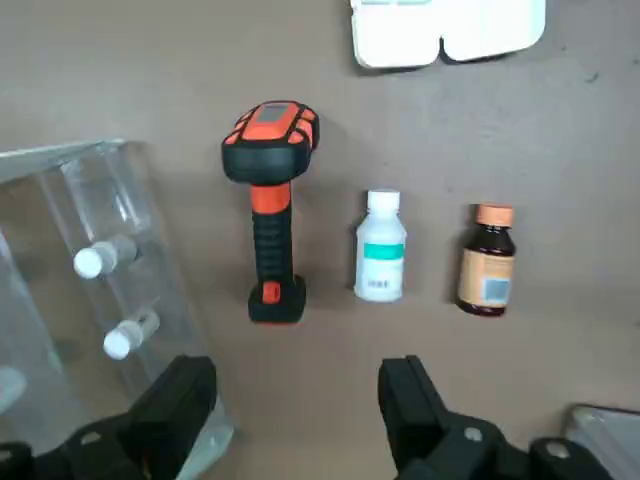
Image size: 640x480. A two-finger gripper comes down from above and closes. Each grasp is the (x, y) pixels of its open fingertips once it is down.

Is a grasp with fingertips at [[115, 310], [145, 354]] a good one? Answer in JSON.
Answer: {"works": true}

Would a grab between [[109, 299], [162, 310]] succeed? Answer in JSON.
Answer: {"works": false, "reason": "misses"}

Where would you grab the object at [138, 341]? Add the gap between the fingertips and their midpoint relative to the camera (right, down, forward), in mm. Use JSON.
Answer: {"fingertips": [[118, 312], [151, 349]], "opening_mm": 51, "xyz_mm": [-196, 91, 402]}

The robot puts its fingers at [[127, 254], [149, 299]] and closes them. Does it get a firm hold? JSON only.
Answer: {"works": false, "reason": "finger_hits_object"}

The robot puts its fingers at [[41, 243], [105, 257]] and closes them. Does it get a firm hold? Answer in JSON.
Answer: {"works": false, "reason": "finger_hits_object"}

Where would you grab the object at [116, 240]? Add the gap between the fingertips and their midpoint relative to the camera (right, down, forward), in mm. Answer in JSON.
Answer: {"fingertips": [[96, 232], [121, 278]], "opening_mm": 51, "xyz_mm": [-216, 11, 389]}

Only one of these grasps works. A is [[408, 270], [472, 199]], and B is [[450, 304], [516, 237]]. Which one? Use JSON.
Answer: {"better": "B", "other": "slips"}

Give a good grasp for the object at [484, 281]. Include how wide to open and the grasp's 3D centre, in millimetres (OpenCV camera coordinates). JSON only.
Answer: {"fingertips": [[443, 261], [519, 272]], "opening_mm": 73, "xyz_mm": [151, 22, 369]}

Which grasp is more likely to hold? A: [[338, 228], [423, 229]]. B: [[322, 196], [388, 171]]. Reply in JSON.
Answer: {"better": "A", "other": "slips"}

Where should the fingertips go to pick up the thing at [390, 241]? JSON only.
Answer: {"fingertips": [[345, 240], [414, 242]]}

